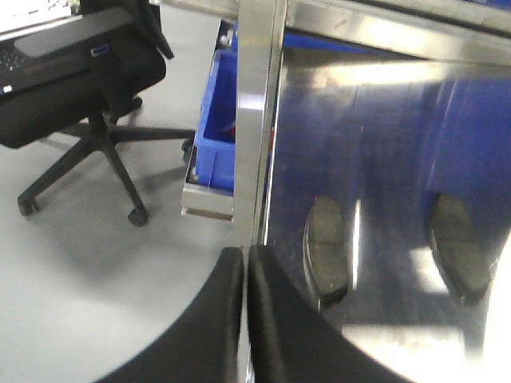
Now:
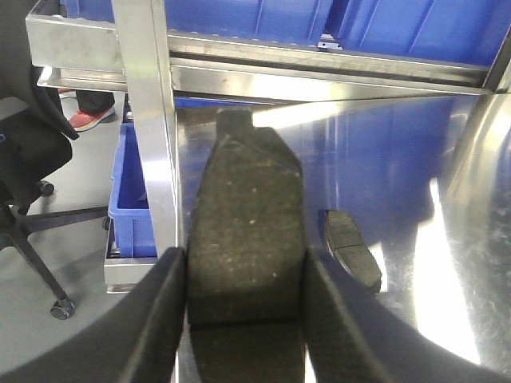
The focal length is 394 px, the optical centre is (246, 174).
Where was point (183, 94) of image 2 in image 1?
[294, 32]
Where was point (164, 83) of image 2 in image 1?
[277, 17]
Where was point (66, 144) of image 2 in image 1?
[161, 63]
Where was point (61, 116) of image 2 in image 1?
[160, 34]
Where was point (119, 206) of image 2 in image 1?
[205, 136]
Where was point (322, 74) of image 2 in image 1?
[459, 29]
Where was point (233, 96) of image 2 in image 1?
[349, 43]
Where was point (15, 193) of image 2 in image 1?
[110, 103]
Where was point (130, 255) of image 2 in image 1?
[207, 184]
